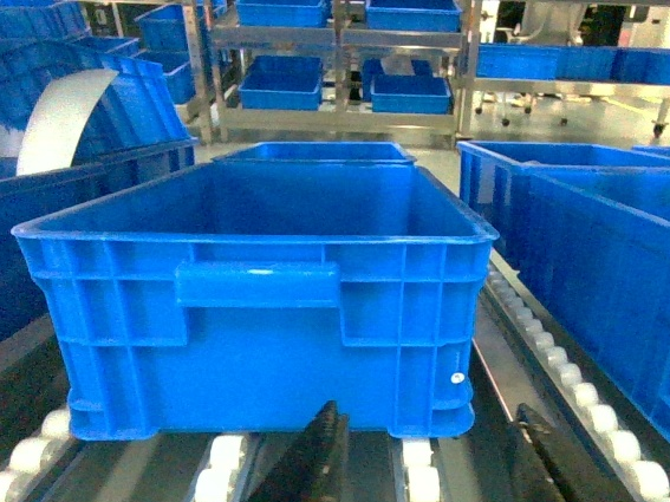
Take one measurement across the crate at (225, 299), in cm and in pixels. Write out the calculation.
True size ≈ 29.1 cm
Edges: (48, 301), (476, 298)
Size in pixels = √((476 − 48)² + (301 − 298)²) = 428 px
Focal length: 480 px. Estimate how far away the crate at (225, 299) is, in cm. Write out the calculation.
Distance = focal length × true size ÷ size in pixels = 480 × 29.1 ÷ 428 = 32.6 cm
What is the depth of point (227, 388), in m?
0.35
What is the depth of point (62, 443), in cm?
37.9
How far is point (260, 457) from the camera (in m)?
0.39
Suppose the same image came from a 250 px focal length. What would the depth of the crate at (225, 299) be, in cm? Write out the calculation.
Distance = focal length × true size ÷ size in pixels = 250 × 29.1 ÷ 428 = 17.0 cm
